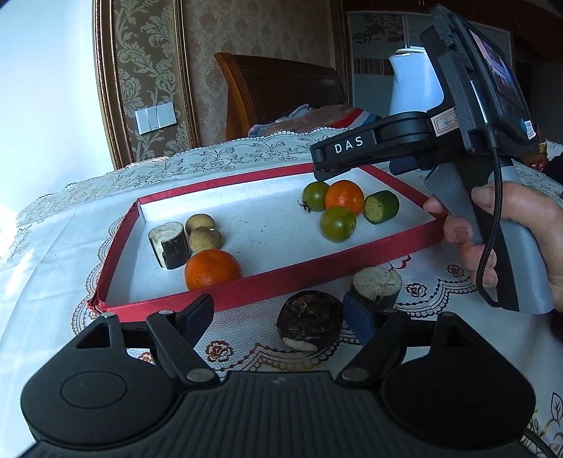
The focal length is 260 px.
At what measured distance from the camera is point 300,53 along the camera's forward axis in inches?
68.58

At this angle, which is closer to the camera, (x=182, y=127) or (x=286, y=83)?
(x=182, y=127)

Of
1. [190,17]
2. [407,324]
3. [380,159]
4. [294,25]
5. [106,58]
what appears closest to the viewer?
[407,324]

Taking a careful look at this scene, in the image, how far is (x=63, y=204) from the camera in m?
0.427

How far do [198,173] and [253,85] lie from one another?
0.970 meters

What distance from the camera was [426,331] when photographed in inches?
3.28

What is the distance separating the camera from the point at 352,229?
0.782ft

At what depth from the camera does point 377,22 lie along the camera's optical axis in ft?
8.249

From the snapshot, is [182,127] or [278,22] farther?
[278,22]

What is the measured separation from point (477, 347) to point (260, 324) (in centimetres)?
13.9

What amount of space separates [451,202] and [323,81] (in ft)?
7.488

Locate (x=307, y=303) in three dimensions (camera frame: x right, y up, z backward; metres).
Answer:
(0.014, -0.036, -0.135)

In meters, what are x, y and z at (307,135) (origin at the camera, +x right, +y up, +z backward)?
(0.068, 0.251, -0.637)

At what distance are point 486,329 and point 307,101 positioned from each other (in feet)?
6.140

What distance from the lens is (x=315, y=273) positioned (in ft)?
0.623

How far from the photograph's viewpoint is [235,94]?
1105mm

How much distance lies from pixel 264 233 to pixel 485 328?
0.223m

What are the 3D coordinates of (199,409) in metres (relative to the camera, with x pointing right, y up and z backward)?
(-0.018, -0.038, -0.046)

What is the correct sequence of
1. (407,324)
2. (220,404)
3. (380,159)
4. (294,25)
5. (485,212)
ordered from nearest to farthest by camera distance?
(220,404)
(407,324)
(485,212)
(380,159)
(294,25)

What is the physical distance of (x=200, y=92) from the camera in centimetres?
102.8

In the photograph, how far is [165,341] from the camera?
0.242ft

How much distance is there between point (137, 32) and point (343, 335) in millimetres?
1047

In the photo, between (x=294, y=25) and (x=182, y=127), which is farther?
(x=294, y=25)
